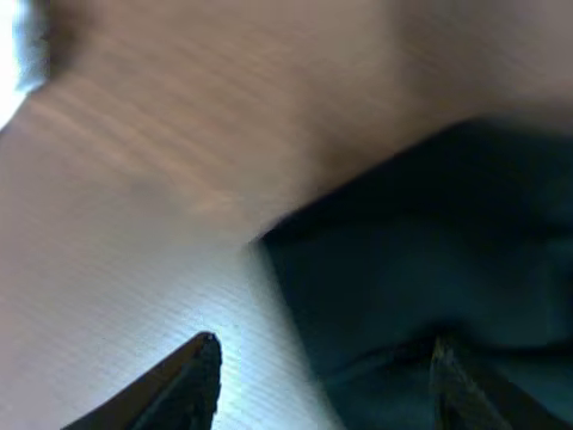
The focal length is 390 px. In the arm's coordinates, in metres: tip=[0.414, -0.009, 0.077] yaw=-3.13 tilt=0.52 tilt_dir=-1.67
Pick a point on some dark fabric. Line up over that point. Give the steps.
Dark fabric: pixel (510, 239)
Where the gripper would land: (306, 297)
Offset right in the image: about 0.098 m
Offset up in the image: about 0.029 m
Image right, in the arm's axes = (cos(yaw), sin(yaw)) = (cos(-3.13), sin(-3.13)) = (-1.000, -0.012)
Image up, in the arm's axes = (-sin(yaw), cos(yaw)) = (0.012, -1.000)
Move = offset right * image right + offset up * image up = 0.098 * (-1.000, -0.012) + 0.029 * (0.012, -1.000) = (-0.098, -0.030) m
New position = tip + move = (0.414, -0.009) + (-0.098, -0.030) = (0.316, -0.039) m
Length of the move = sqrt((-0.098)^2 + (-0.030)^2) = 0.102 m
Lined up to begin with (within 0.02 m)? 0.102 >= 0.02, so no
